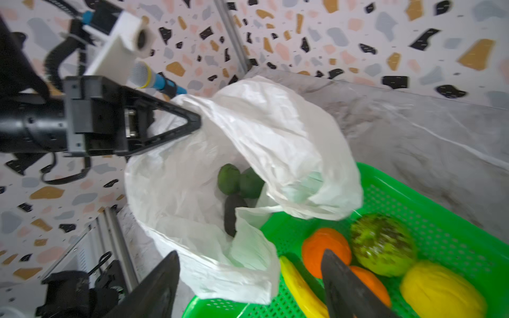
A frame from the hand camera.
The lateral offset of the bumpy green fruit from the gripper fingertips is 17.4 cm to the right.
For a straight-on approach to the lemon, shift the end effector 21.4 cm to the right and 12.5 cm down.
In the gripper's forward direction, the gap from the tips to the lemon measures 5.1 cm.
